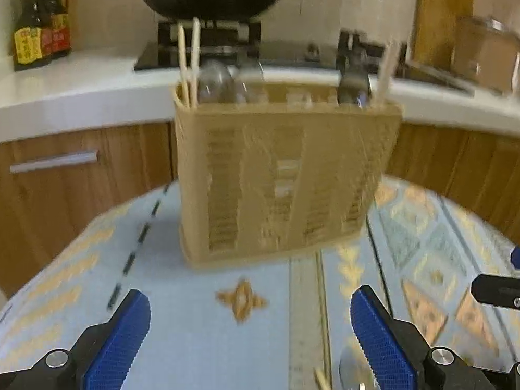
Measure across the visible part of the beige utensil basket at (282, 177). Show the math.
True size ≈ 15.8 cm
Opposite edges: (287, 84), (292, 254)
Size in the image = sqrt((292 - 287)^2 + (254 - 84)^2) = 170 px
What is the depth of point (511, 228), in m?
0.838
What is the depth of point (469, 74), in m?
0.819
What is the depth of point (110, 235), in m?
0.302
